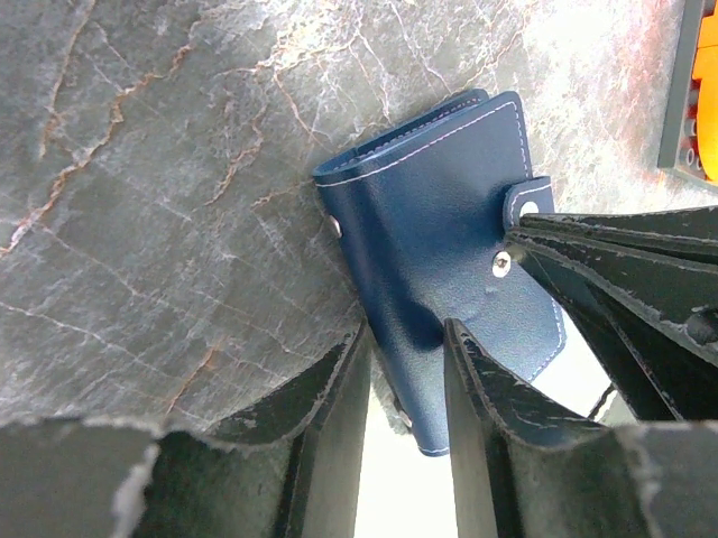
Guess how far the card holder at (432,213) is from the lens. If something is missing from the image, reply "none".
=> The depth of the card holder at (432,213) is 13.7 cm.
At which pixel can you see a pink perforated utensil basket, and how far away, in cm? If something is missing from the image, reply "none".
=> none
